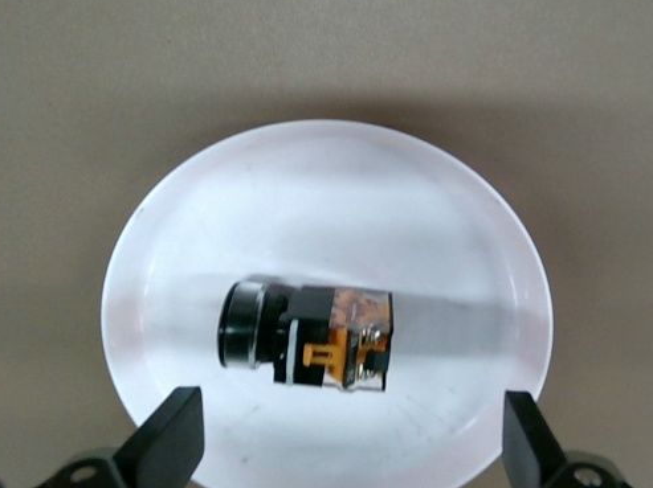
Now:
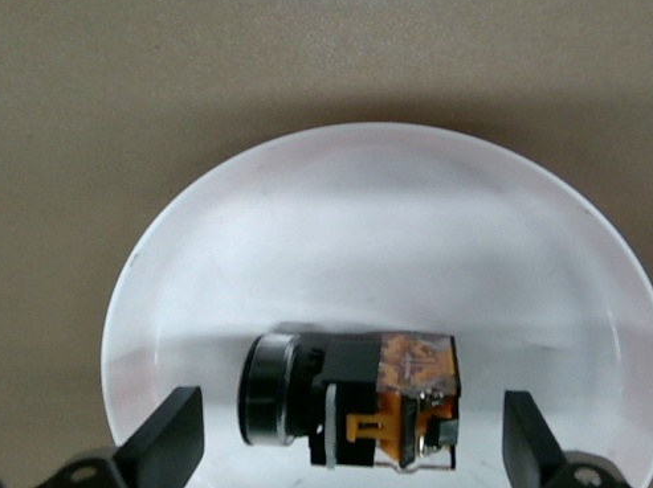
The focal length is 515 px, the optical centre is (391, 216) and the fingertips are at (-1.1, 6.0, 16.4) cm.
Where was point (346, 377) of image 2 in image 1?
[305, 315]
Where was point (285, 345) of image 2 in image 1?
[257, 291]
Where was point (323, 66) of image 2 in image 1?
[304, 71]
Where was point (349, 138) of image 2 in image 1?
[321, 131]
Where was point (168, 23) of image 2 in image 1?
[180, 22]
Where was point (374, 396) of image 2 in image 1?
[326, 331]
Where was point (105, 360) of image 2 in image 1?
[105, 298]
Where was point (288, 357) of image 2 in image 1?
[259, 300]
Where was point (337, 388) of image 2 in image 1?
[298, 323]
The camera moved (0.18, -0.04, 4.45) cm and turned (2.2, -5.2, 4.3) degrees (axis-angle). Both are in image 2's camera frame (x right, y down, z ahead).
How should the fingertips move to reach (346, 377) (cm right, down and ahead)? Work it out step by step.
In image 1: (305, 315)
Lens distortion: small
Without the rotation = (305, 315) rotated by (-2.2, 5.2, -4.3) degrees = (360, 339)
Shift in y = 339 - 377 = -38 px
Pixels from centre = 339 - 216 = 123 px
Depth = (focal length × move down - pixels from centre × move ahead) / shift = (515 × (-0.04) - 123 × 4.45) / (-38) = (-20.6 - 547.35) / (-38) = -567.95 / (-38) = 14.9 cm
Right of the camera = (x - centre x) × depth / focal length = (346 - 391) × 14.9 / 515 = -1.3 cm
Down from the camera = (y - centre y) × depth / focal length = (377 - 216) × 14.9 / 515 = 4.7 cm
From the fingertips = (right, down, depth) - fingertips = (-1.3, 4.7, 14.9) - (-1.1, 6.0, 16.4) = (-0.2, -1.3, -1.5) cm
Between the fingers? maybe
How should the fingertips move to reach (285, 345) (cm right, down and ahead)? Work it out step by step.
In image 1: (257, 291)
Lens distortion: small
Without the rotation = (257, 291) rotated by (-2.2, 5.2, -4.3) degrees = (312, 318)
Shift in x = 312 - 285 = 27 px
Pixels from centre = 312 - 391 = -79 px
Depth = (focal length × move right - pixels from centre × move ahead) / shift = (515 × 0.18 - (-79) × 4.45) / 27 = (92.7 - (-351.55)) / 27 = 444.25 / 27 = 16.5 cm
Right of the camera = (x - centre x) × depth / focal length = (285 - 391) × 16.5 / 515 = -3.4 cm
Down from the camera = (y - centre y) × depth / focal length = (345 - 216) × 16.5 / 515 = 4.1 cm
From the fingertips = (right, down, depth) - fingertips = (-3.4, 4.1, 16.5) - (-1.1, 6.0, 16.4) = (-2.3, -1.9, 0.1) cm
Between the fingers? no
